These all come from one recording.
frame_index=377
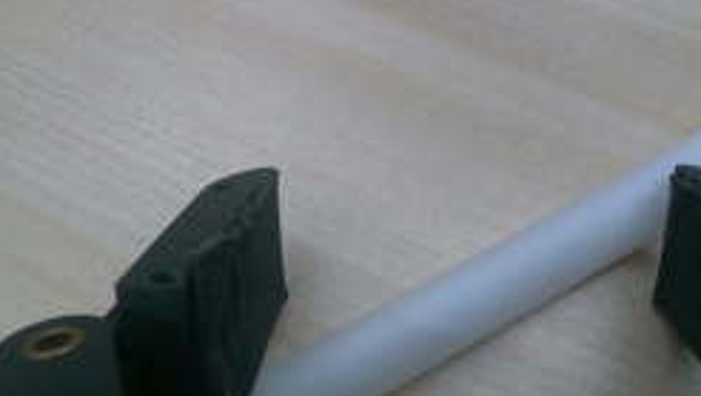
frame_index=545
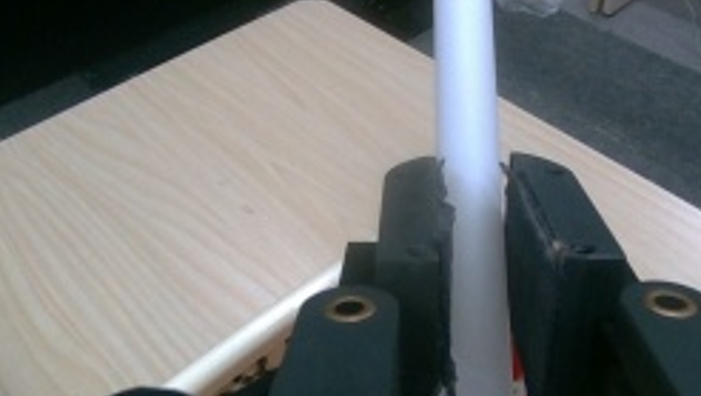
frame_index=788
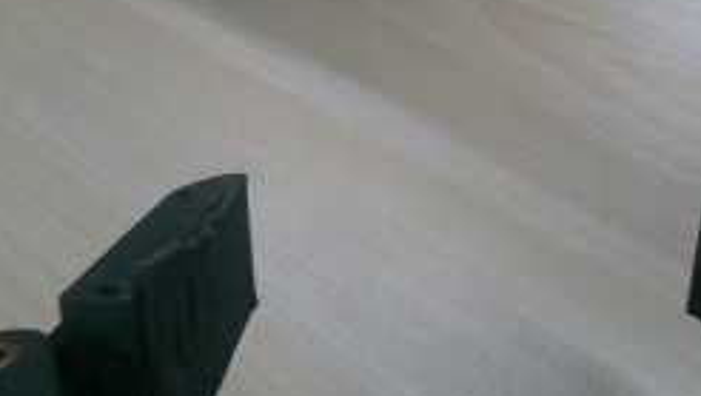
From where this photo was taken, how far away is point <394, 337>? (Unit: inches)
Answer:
5.5
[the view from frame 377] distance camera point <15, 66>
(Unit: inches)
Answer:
5.3
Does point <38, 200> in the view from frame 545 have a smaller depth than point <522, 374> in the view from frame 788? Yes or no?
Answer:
no
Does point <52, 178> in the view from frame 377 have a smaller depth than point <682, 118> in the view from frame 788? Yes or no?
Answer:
yes
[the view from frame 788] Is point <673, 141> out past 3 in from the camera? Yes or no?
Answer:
yes
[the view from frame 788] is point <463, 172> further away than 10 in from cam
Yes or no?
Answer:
no
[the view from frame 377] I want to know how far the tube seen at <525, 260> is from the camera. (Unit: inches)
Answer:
4.0
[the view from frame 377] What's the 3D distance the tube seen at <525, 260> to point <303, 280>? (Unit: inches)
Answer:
1.5
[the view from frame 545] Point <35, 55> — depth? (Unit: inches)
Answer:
37.3
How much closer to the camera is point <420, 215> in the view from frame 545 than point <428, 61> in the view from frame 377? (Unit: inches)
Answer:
1.5
